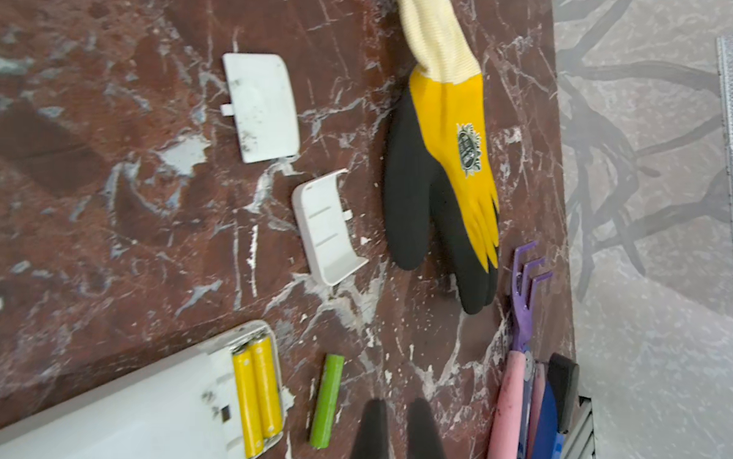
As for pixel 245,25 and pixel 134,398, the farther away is pixel 245,25.
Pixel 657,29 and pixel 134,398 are 71.1 centimetres apart.
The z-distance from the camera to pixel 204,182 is 19.0 centimetres.
